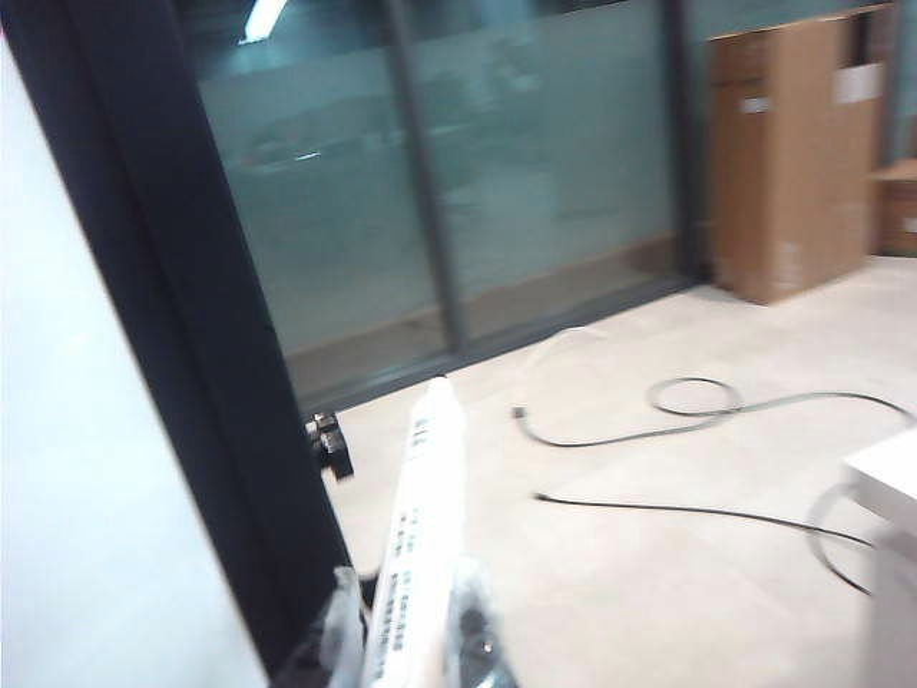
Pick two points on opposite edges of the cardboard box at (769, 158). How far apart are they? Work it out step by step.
Real size ≈ 59.1 cm
Edges: (709, 158), (873, 158)
Size in the image = 873 - 709 = 164 px
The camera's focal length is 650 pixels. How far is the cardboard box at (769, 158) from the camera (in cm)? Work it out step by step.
Distance = focal length · real size / size in the image = 650 · 59.1 / 164 = 234.2 cm
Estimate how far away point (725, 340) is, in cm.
230.6
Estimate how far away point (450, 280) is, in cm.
229.8
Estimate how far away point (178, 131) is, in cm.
15.2
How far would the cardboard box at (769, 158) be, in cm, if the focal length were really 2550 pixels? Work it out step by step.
Distance = focal length · real size / size in the image = 2550 · 59.1 / 164 = 918.9 cm
